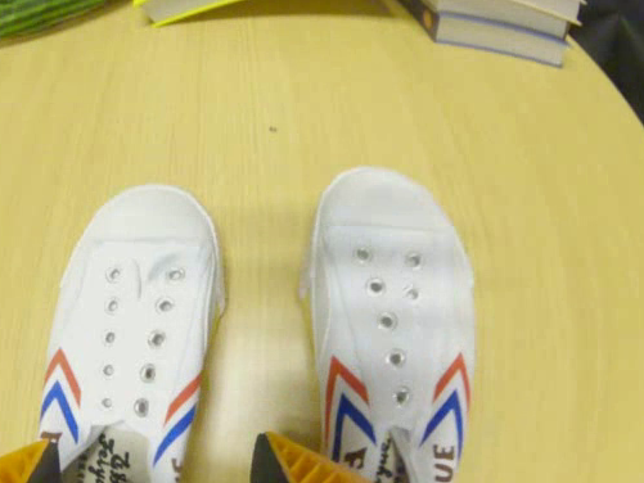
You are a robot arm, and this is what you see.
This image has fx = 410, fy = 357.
[INFO] point column 70, row 114 distance from lens: 29.3 cm
[INFO] distance from camera to point column 323, row 75: 32.5 cm
[INFO] point column 508, row 305 distance from lens: 25.1 cm
[INFO] closer to camera (point column 72, row 216 vs point column 471, row 448): point column 471, row 448
[INFO] point column 486, row 314 observed depth: 24.6 cm
[INFO] camera range to point column 468, row 234: 26.9 cm
